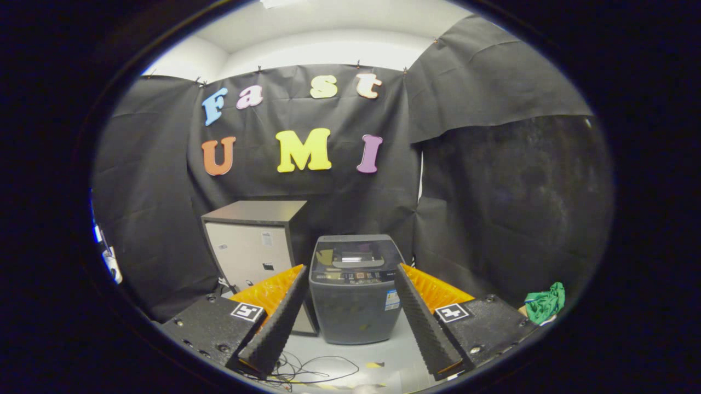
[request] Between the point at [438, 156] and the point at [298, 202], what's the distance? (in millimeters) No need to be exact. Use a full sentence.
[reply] The direct distance between the point at [438, 156] and the point at [298, 202] works out to 827mm.
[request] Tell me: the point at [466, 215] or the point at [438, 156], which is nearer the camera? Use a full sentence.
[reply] The point at [466, 215] and the point at [438, 156] differ in depth, and the closer of them is the point at [466, 215].
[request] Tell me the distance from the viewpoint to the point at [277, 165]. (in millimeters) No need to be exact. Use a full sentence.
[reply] The point at [277, 165] has a depth from the camera of 1032mm.
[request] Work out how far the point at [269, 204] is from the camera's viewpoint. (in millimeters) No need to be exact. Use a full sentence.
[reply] Looking through the camera, the point at [269, 204] is about 754mm away.
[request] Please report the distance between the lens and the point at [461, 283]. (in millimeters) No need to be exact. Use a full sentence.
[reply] The depth of the point at [461, 283] is 732mm.
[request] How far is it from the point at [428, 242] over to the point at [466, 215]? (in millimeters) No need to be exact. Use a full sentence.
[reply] Between the point at [428, 242] and the point at [466, 215], the distance is 354mm.
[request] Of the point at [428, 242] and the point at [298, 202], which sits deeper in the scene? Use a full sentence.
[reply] As for the point at [428, 242] and the point at [298, 202], the farther away is the point at [428, 242].
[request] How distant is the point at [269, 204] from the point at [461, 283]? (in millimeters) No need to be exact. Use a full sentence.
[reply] Measured point to point, the point at [461, 283] and the point at [269, 204] are 1105mm apart.
